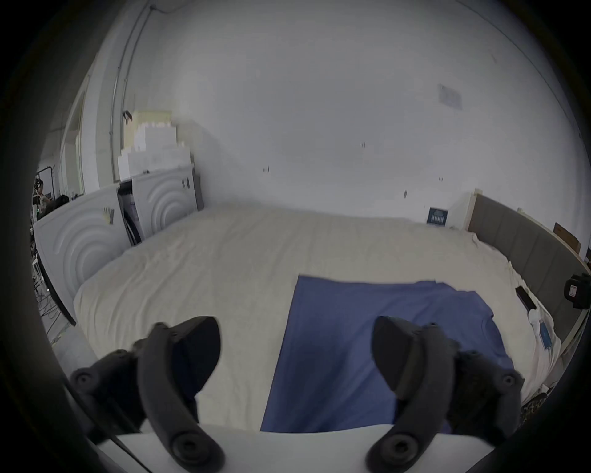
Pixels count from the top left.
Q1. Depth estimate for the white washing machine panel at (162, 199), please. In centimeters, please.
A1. 90.2

